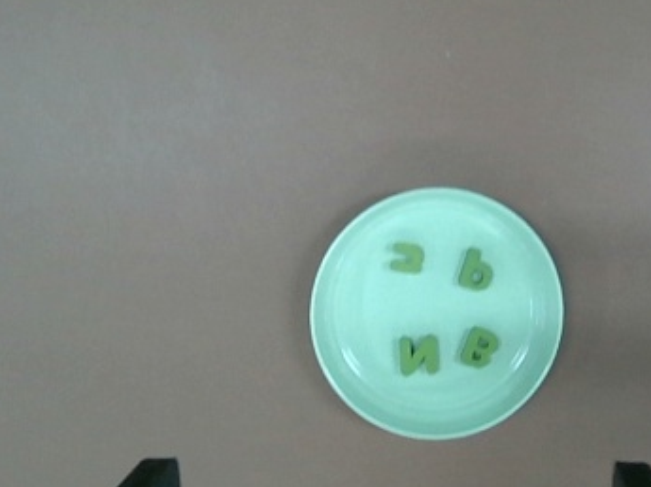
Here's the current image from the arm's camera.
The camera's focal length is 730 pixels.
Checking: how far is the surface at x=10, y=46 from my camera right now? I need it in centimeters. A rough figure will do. 60 cm.
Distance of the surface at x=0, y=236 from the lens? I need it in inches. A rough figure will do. 24 in.
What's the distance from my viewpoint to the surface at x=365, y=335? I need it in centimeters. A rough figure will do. 60 cm.
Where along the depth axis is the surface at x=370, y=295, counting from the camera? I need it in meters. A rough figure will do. 0.60 m.
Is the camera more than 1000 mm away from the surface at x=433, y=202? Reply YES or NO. NO.
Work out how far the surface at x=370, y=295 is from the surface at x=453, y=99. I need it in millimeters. 172 mm.
